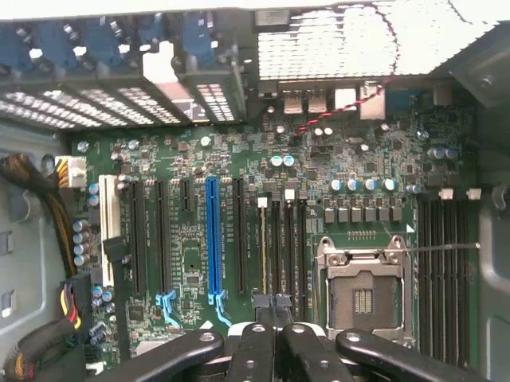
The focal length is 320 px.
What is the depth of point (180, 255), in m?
0.253
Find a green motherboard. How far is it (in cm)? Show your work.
Pixel: (233, 211)
Edge pixels: (91, 231), (457, 226)
Size in the image = √((457 - 91)² + (231 - 226)²) = 366 px
True size ≈ 29.3 cm
Depth = focal length · true size / size in the image = 320 · 29.3 / 366 = 25.6 cm
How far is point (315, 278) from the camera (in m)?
0.244
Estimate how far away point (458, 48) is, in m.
0.171
